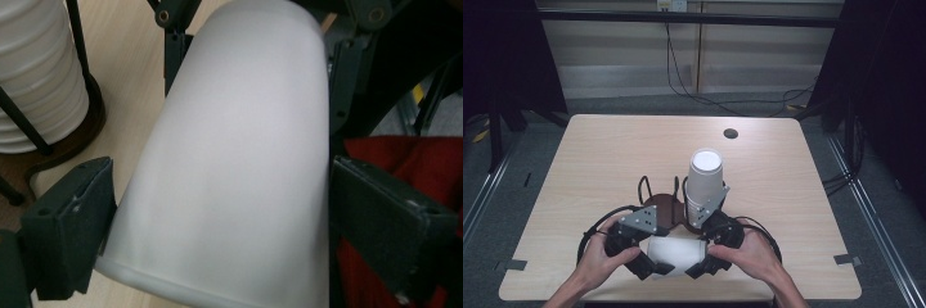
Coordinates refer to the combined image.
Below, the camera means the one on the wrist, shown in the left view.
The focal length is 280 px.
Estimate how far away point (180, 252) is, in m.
0.063
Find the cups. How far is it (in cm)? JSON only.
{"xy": [237, 159], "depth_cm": 7.0}
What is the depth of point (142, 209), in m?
0.070
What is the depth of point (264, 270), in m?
0.061
